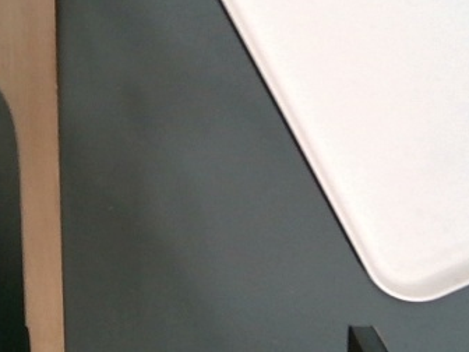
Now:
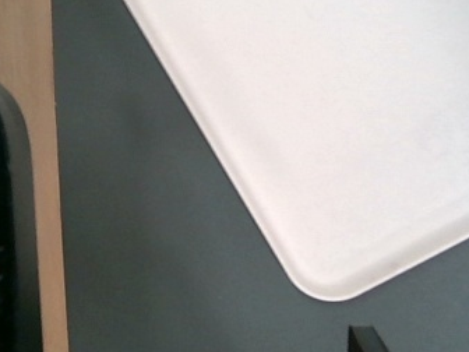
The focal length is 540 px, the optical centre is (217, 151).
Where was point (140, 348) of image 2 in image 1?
[204, 340]
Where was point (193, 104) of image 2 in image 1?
[276, 89]
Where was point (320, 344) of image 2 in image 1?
[394, 344]
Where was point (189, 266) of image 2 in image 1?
[261, 258]
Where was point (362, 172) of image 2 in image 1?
[452, 168]
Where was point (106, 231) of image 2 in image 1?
[175, 218]
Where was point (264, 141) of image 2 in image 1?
[350, 132]
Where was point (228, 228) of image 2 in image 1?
[305, 221]
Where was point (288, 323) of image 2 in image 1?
[362, 321]
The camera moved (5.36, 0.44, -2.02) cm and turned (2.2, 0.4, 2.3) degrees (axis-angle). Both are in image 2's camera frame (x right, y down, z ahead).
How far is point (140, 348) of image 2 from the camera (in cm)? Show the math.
Same point in image 1: (204, 340)
Lens distortion: small
Without the rotation = (204, 340) rotated by (-2.2, -0.4, -2.3) degrees = (208, 364)
Shift in x = 208 − 140 = 68 px
Pixels from centre = 208 − 217 = -9 px
Depth = (focal length × move right − pixels from centre × move ahead) ÷ shift = (540 × 5.36 − (-9) × (-2.02)) ÷ 68 = (2894.4 − 18.18) ÷ 68 = 2876.22 ÷ 68 = 42.3 cm
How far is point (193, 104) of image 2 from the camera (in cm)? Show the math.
Same point in image 1: (276, 89)
Lens distortion: small
Without the rotation = (276, 89) rotated by (-2.2, -0.4, -2.3) degrees = (270, 108)
Shift in x = 270 − 193 = 77 px
Pixels from centre = 270 − 217 = 53 px
Depth = (focal length × move right − pixels from centre × move ahead) ÷ shift = (540 × 5.36 − 53 × (-2.02)) ÷ 77 = (2894.4 − (-107.06)) ÷ 77 = 3001.46 ÷ 77 = 39.0 cm
